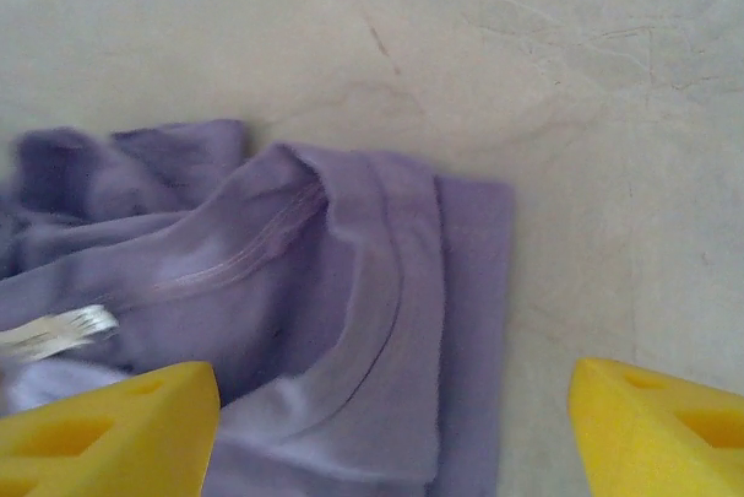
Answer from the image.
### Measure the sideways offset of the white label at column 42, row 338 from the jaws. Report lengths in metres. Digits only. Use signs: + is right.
-0.097

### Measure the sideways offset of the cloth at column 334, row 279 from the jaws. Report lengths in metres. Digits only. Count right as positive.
-0.016

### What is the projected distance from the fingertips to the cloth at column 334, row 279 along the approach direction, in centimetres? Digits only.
4.4

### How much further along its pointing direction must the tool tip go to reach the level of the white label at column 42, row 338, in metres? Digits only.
0.035

